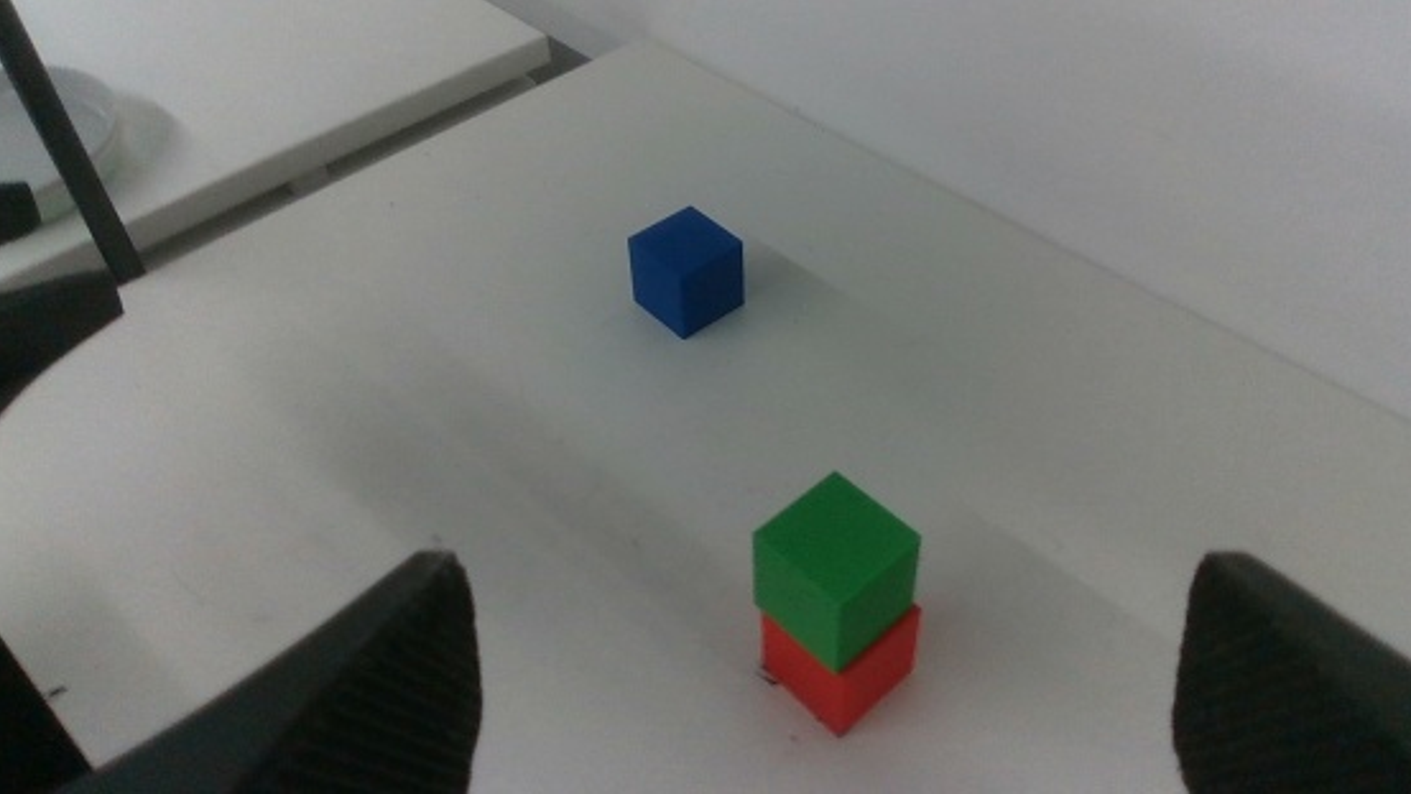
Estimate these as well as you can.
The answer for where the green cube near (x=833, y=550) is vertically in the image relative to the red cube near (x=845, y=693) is up.
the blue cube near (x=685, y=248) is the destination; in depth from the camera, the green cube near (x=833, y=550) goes farther
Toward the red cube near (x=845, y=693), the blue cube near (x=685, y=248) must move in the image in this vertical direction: down.
